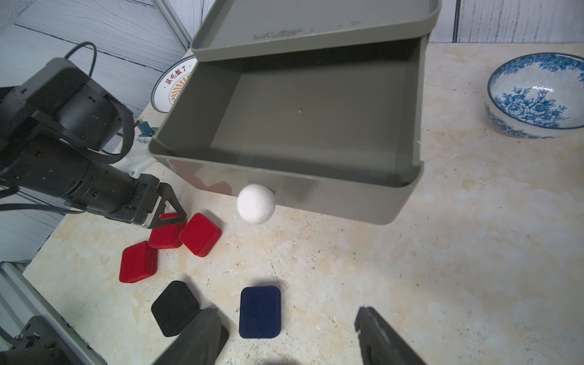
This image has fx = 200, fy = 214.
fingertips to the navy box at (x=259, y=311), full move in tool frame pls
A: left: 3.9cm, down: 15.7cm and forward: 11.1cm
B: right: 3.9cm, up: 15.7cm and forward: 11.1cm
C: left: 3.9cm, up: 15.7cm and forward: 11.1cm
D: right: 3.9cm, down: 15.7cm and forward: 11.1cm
A: left: 3.9cm, down: 15.7cm and forward: 11.1cm
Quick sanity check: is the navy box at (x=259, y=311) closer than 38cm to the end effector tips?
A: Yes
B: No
A: Yes
